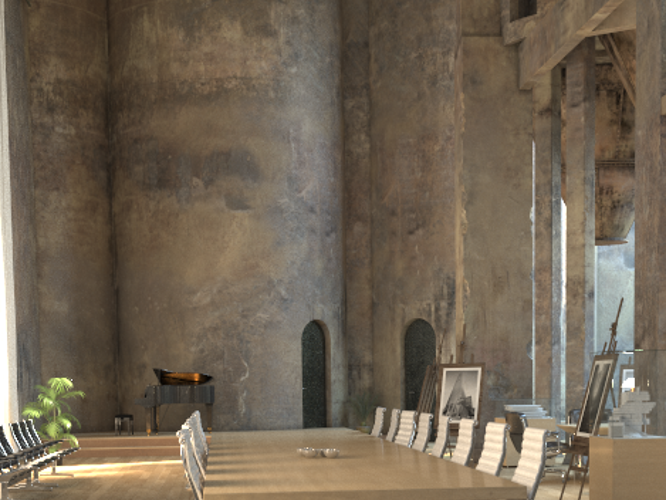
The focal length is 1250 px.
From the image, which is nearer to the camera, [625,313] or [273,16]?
[273,16]

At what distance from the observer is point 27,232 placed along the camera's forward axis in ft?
80.5

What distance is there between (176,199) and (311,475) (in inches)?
760

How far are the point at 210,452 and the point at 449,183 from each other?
1747 cm

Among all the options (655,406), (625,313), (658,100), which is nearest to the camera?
(658,100)

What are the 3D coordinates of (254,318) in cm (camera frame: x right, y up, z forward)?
(-159, -140, 2566)

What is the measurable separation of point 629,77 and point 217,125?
10377mm

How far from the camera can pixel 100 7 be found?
27.6 meters

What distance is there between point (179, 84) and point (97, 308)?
191 inches

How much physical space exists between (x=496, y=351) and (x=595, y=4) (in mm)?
5658

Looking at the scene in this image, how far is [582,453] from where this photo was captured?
40.9 ft

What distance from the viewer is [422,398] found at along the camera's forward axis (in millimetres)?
19425

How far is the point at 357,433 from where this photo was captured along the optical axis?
12.7 m

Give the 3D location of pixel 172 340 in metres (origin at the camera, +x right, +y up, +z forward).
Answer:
(-3.29, -1.84, 25.74)

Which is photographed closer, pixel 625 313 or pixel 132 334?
pixel 132 334

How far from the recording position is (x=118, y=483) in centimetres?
1628

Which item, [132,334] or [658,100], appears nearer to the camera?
[658,100]

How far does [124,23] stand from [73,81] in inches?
64.4

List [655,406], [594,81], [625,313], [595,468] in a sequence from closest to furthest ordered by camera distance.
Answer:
[595,468], [594,81], [625,313], [655,406]

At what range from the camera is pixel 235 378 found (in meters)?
25.5

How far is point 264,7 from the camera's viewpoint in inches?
1040

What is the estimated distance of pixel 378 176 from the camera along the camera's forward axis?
27785 mm

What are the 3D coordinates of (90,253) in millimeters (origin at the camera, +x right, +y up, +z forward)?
(-5065, -92, 26489)
